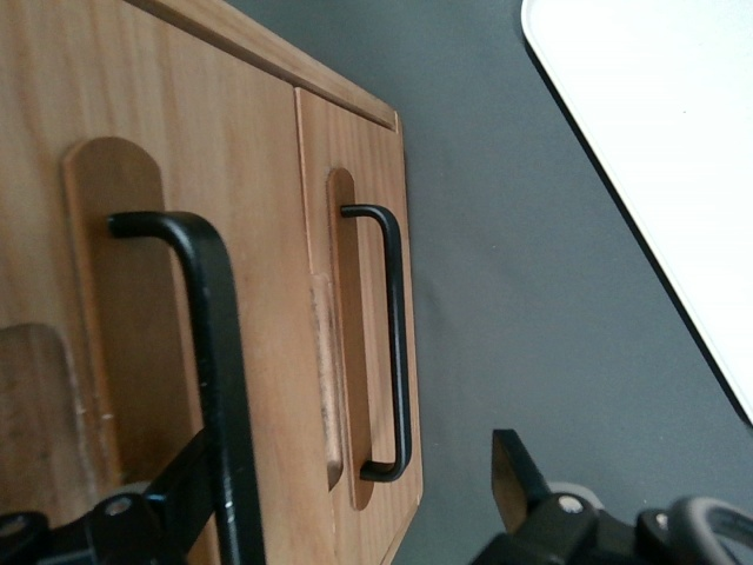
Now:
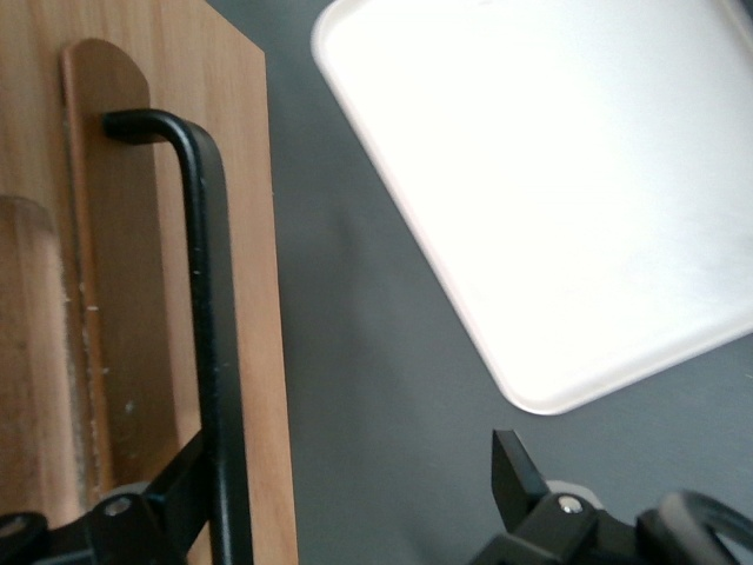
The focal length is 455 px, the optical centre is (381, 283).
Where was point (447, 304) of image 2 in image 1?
[682, 320]
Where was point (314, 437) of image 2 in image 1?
hidden
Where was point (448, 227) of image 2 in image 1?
[692, 230]
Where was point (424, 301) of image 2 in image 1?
[650, 316]
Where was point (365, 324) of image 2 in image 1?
[571, 339]
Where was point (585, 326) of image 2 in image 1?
out of view
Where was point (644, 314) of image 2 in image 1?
out of view
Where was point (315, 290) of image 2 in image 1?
[511, 298]
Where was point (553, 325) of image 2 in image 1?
out of view
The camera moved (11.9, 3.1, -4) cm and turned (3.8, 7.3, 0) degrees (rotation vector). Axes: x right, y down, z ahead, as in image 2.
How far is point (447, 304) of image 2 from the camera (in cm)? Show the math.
In image 1: (682, 320)
Lens distortion: small
Corrected for the turn = (682, 320) rotated by (-3.8, -7.3, 0) degrees = (607, 347)
Shift in x = 607 - 447 = 160 px
Pixels from centre = 607 - 381 = 226 px
Depth = (focal length · move right - pixels from centre · move ahead) / shift = (455 · 11.9 - 226 · (-4)) / 160 = (5414.5 - (-904)) / 160 = 6318.5 / 160 = 39.5 cm
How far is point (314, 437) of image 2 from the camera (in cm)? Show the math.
In image 1: hidden, so can't triangulate
Depth by eye ≈ 43.5 cm
